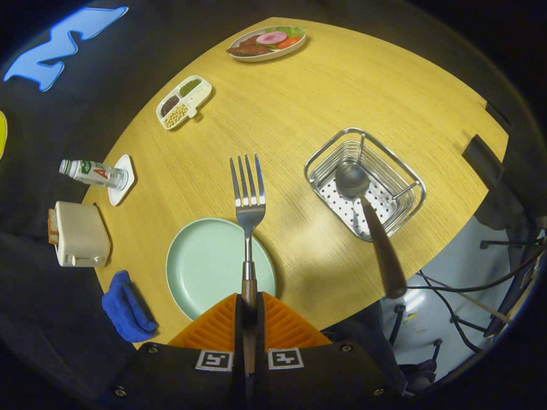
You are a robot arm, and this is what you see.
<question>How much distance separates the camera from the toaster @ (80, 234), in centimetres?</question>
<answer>36.2 centimetres</answer>
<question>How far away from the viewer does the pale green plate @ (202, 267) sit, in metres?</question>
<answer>0.297 metres</answer>
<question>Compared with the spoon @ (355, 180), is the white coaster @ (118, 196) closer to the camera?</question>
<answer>no</answer>
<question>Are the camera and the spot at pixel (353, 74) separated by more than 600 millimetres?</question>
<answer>no</answer>
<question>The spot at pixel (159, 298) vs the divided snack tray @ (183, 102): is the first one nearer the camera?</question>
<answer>yes</answer>
